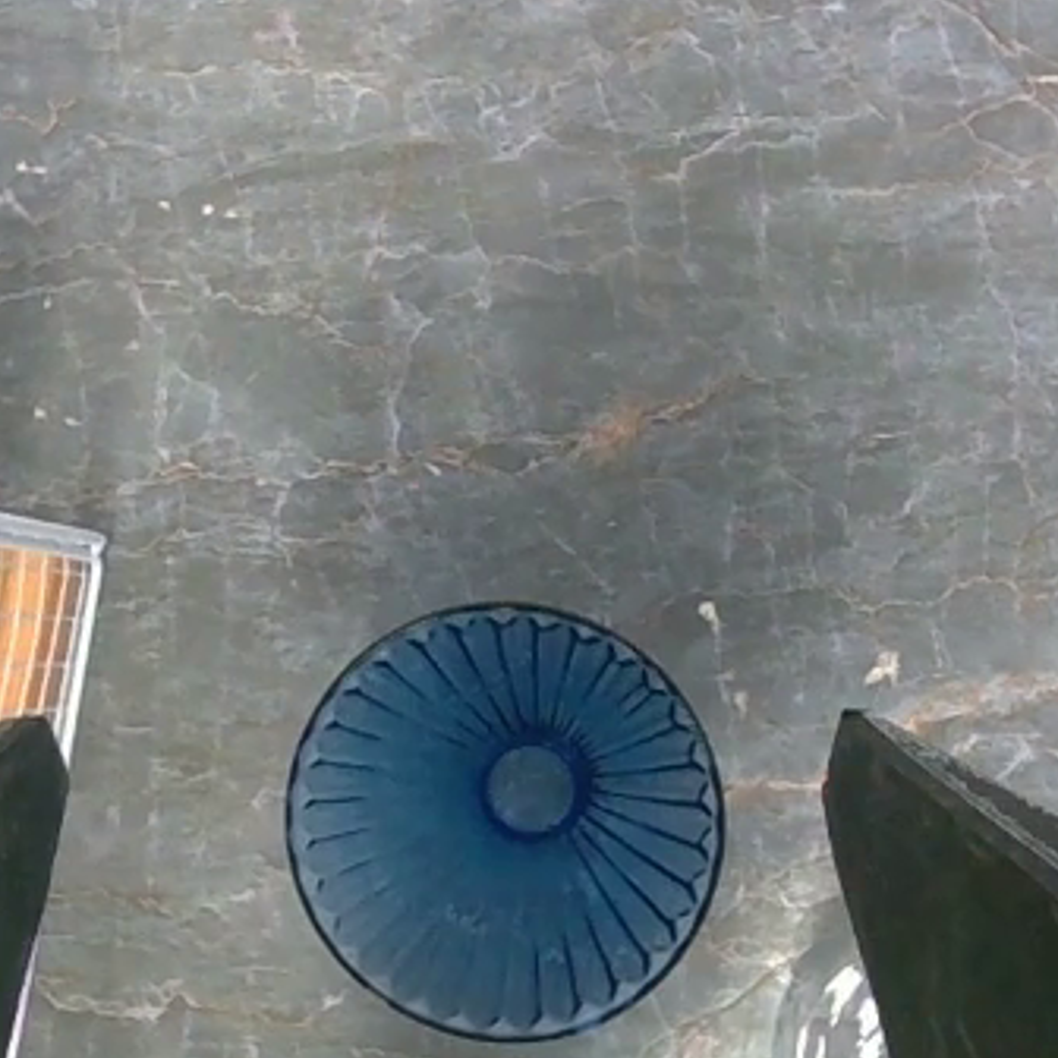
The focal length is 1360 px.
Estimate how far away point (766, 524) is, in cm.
36.7
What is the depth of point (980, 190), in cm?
36.2
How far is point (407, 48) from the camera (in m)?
0.388
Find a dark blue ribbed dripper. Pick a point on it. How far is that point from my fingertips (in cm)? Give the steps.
Where the fingertips would meet: pixel (438, 753), depth ≈ 14.9 cm
Dark blue ribbed dripper: pixel (505, 785), depth ≈ 36.2 cm
Forward = object depth − fingertip depth = 36.2 − 14.9 = 21.3 cm
Right of the fingertips ≈ 1.5 cm
Down from the fingertips ≈ 3.4 cm
Straight-line distance = √(forward² + right² + down²) = √(21.3² + 1.5² + 3.4²) = 21.6 cm
